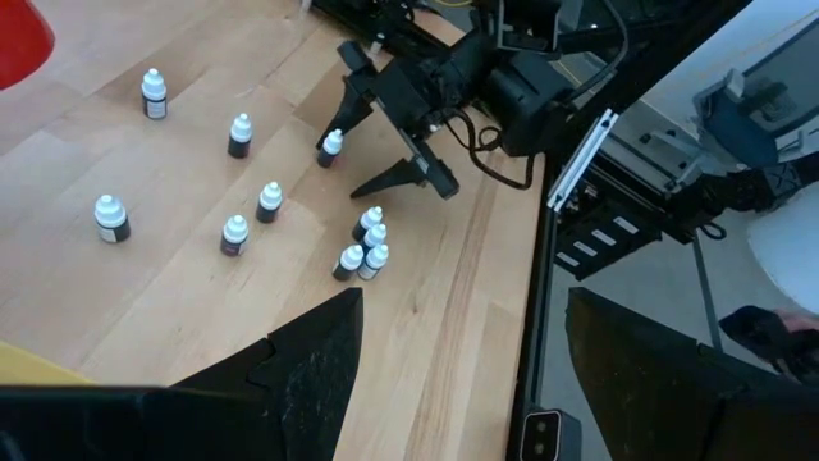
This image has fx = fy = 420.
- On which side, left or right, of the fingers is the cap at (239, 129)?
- Left
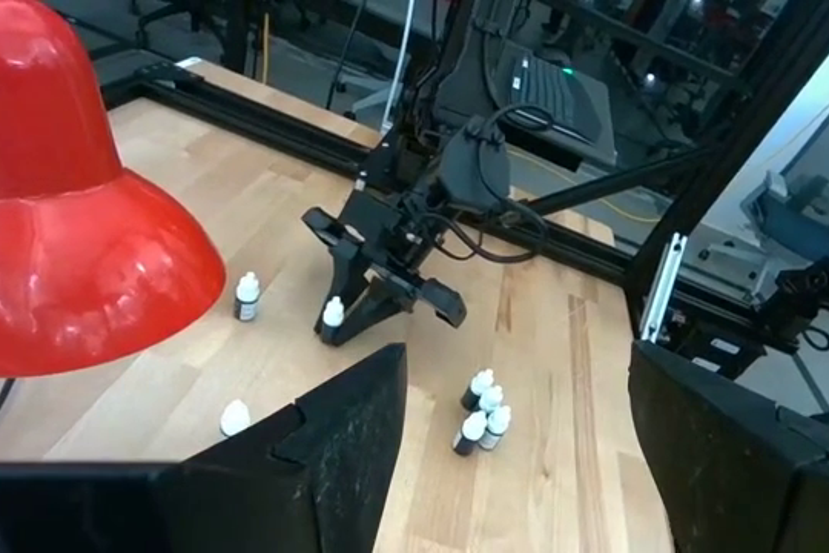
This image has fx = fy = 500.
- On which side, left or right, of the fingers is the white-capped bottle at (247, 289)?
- Left
